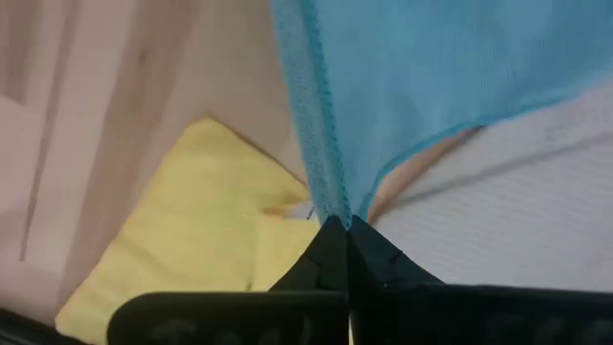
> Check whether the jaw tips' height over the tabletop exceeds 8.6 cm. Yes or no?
yes
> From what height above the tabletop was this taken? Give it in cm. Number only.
23.1
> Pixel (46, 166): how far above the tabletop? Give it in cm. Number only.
0.0
